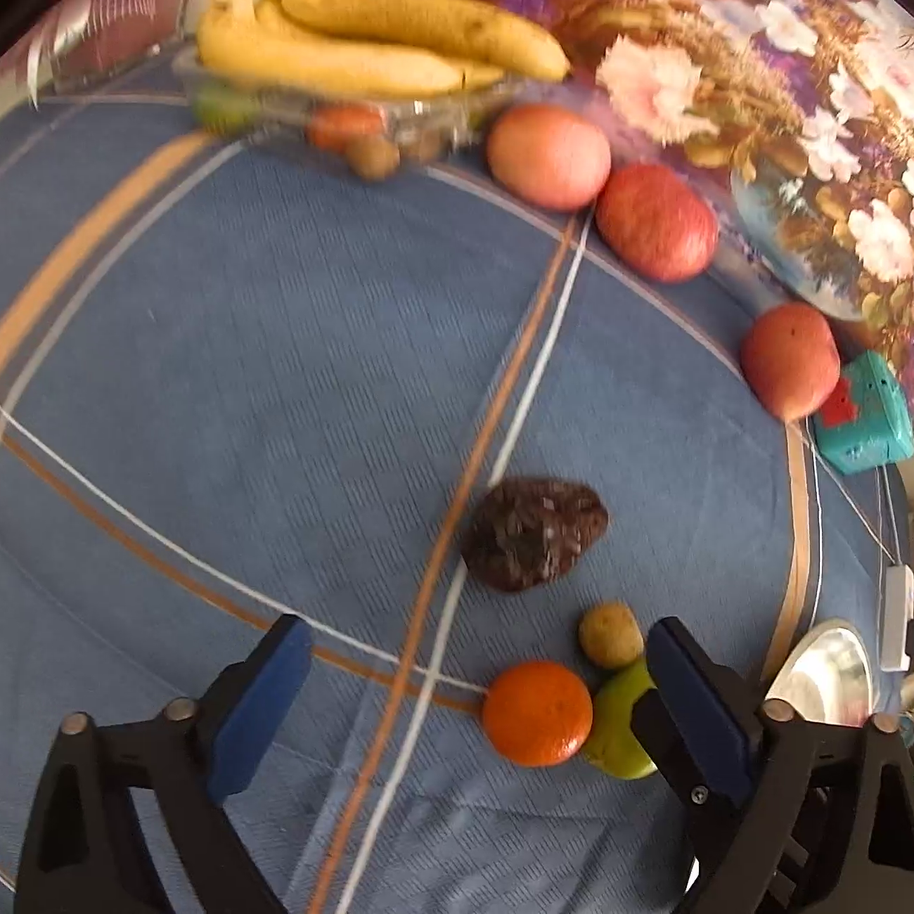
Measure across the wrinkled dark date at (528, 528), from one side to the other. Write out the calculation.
Real size: about 3.6 cm
Edge pixels: (489, 492), (571, 568)
Size in the image = sqrt((571 - 489)^2 + (568 - 492)^2) = 112 px
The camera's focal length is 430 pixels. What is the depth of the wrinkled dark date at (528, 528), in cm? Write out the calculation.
Depth = focal length * real size / size in the image = 430 * 3.6 / 112 = 13.8 cm
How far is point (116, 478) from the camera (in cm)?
10.9
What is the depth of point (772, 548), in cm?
20.6
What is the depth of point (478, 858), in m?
0.121
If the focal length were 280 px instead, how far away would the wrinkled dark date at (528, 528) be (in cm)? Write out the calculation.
Depth = focal length * real size / size in the image = 280 * 3.6 / 112 = 9.0 cm
